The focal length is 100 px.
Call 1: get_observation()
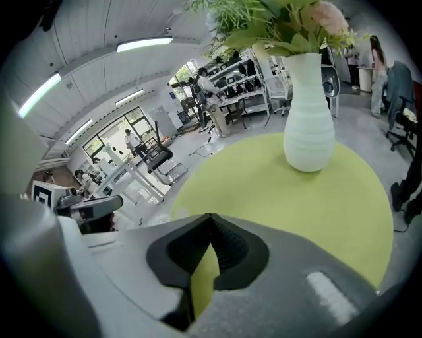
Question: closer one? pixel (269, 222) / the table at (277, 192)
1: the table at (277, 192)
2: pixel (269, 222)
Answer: 2

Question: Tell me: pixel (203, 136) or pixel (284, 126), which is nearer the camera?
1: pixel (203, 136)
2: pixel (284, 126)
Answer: 2

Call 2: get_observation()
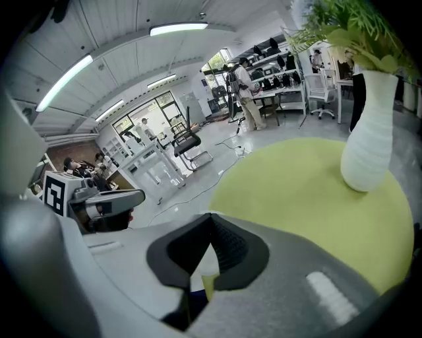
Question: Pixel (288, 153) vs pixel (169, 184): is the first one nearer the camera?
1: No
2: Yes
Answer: 2

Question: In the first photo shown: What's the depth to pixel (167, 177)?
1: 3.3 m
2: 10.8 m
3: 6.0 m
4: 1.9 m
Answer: 4

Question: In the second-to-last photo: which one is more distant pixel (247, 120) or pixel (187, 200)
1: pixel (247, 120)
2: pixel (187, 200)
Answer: 1

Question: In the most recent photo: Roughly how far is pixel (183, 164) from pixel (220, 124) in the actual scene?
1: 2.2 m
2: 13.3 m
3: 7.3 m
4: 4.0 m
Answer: 1

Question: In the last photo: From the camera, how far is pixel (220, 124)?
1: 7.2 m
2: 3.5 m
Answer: 2

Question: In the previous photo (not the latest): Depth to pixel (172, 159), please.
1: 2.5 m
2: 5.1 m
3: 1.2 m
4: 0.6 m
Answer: 1

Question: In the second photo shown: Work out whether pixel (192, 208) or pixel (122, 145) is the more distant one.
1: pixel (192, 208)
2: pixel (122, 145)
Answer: 2

